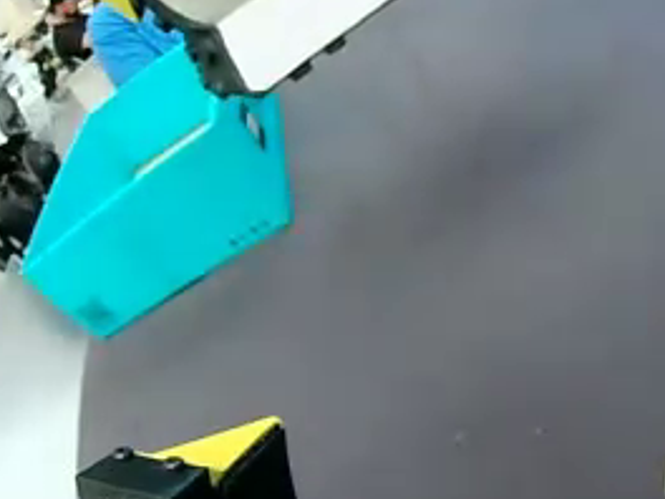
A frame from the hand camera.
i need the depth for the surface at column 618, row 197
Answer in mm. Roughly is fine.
366

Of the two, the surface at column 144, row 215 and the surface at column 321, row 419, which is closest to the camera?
surface at column 321, row 419

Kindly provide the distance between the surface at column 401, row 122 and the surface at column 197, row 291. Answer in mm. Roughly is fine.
291

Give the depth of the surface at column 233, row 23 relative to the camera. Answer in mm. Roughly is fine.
197

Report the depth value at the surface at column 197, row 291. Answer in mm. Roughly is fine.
576

